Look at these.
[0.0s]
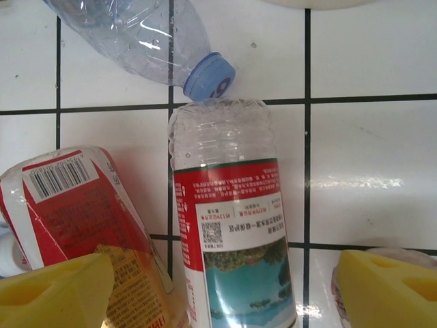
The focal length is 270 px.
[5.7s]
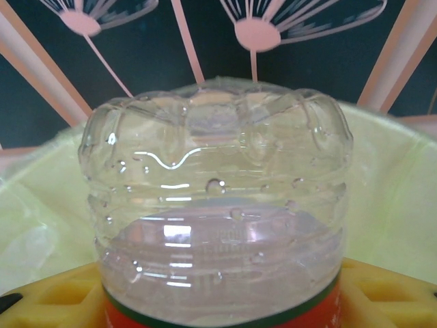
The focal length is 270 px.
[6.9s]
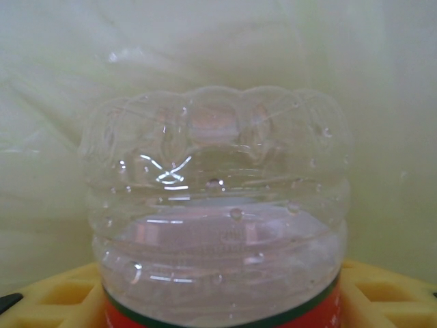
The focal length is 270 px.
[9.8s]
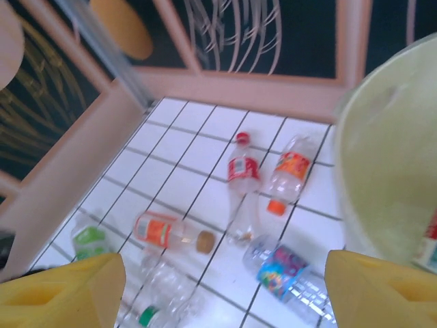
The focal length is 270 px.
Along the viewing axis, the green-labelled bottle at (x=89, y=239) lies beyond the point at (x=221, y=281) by 78 millimetres.
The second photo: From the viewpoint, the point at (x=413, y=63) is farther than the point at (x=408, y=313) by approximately 206 millimetres.
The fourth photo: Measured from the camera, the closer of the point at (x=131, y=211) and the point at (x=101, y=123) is the point at (x=131, y=211).
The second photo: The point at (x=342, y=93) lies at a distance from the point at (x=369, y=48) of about 57 millimetres.
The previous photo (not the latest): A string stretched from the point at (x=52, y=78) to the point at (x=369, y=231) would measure 376 millimetres.
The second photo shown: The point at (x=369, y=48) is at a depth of 247 millimetres.
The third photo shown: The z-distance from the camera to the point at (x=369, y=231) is 274 millimetres.
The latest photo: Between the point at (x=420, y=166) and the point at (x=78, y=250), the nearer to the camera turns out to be the point at (x=420, y=166).
